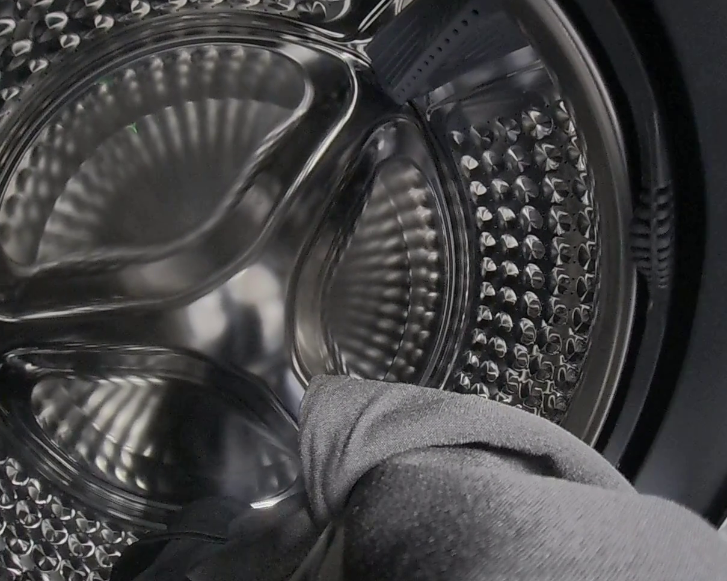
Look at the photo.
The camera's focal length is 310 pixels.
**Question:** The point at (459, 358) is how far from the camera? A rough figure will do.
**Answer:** 36cm

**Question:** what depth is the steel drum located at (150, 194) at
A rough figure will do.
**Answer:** 21cm

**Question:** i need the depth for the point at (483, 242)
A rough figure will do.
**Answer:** 34cm

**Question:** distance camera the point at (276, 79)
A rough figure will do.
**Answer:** 25cm

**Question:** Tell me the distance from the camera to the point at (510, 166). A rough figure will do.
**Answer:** 26cm

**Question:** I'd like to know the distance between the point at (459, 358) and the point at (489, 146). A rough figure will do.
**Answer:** 24cm

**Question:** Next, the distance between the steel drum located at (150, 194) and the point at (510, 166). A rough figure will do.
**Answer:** 30cm

